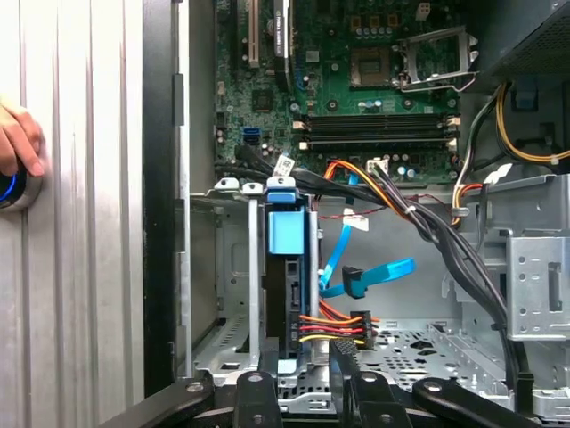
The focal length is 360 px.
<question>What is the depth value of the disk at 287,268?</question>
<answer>Measured from the camera, the disk at 287,268 is 22.4 cm away.</answer>
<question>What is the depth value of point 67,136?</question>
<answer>Measured from the camera, point 67,136 is 39.8 cm away.</answer>
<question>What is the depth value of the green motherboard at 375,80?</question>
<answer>Measured from the camera, the green motherboard at 375,80 is 35.5 cm away.</answer>
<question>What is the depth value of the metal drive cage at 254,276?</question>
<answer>Measured from the camera, the metal drive cage at 254,276 is 22.3 cm away.</answer>
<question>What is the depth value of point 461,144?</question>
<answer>Measured from the camera, point 461,144 is 35.3 cm away.</answer>
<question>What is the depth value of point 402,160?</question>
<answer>Measured from the camera, point 402,160 is 34.9 cm away.</answer>
